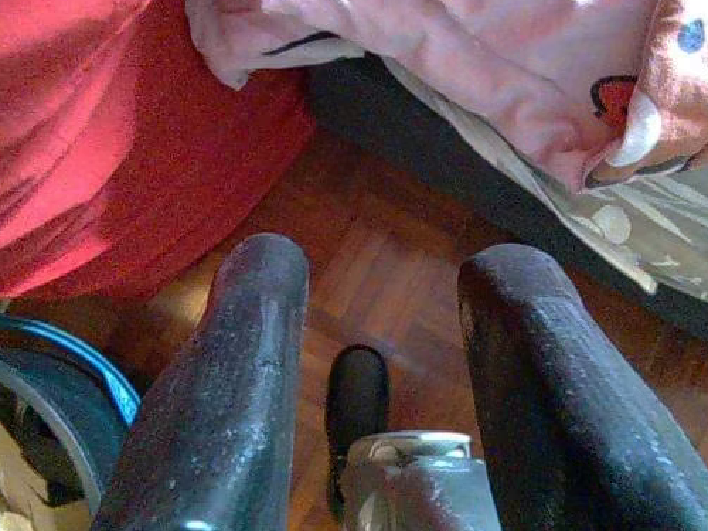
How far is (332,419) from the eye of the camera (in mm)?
670

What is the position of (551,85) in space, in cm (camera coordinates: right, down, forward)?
(11.0, -10.1, 31.7)

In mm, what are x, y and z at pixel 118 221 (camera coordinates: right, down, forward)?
(-184, -35, 446)

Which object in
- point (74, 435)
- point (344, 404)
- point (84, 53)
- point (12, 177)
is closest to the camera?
point (84, 53)

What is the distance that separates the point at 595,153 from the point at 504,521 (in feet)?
0.892

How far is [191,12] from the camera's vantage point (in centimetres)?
40.9

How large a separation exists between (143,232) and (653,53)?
39.9 centimetres

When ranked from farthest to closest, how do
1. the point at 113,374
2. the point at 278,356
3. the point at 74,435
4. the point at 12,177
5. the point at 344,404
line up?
the point at 344,404, the point at 113,374, the point at 74,435, the point at 12,177, the point at 278,356

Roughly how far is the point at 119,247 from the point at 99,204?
0.224ft

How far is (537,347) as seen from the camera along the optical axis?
7.0cm

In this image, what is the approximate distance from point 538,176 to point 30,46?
0.365 metres

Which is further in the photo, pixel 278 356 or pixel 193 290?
pixel 193 290

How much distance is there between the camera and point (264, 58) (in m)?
0.422

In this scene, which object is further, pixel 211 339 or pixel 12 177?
pixel 12 177

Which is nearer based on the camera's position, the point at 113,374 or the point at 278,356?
the point at 278,356

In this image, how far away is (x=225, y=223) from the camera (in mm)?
636

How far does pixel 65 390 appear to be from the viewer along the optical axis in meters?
0.476

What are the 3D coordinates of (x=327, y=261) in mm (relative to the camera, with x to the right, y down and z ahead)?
(-32, -7, 707)

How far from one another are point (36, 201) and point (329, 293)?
0.411 metres

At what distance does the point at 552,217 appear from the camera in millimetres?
541

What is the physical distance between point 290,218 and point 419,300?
0.186 metres

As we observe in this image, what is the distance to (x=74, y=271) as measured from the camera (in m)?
0.444

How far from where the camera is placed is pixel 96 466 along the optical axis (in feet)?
1.438
